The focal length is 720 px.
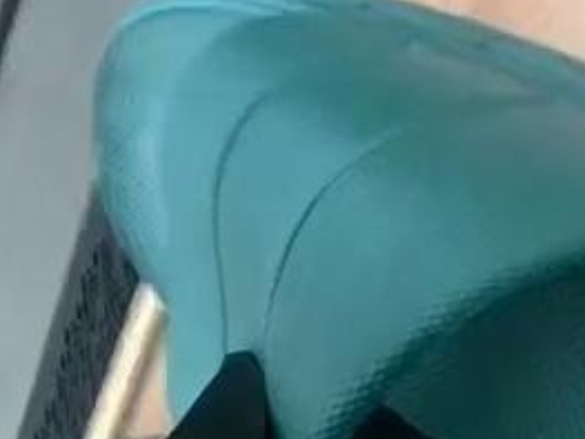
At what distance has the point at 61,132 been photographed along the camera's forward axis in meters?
1.542

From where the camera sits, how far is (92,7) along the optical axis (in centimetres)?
154.1

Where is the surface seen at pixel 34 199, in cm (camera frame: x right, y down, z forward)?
(-57.5, -4.5, 155.7)

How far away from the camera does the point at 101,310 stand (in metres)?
0.635

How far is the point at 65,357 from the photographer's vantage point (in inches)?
25.86

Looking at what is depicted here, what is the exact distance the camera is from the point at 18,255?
5.119 feet

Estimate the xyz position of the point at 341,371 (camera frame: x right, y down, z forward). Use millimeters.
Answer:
(5, 17, 82)

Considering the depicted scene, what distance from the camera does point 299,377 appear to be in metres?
0.088

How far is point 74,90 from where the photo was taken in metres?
1.533

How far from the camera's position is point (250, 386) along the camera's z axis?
91 millimetres

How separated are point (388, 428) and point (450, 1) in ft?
0.453

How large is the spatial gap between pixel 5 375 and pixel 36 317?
16.2cm
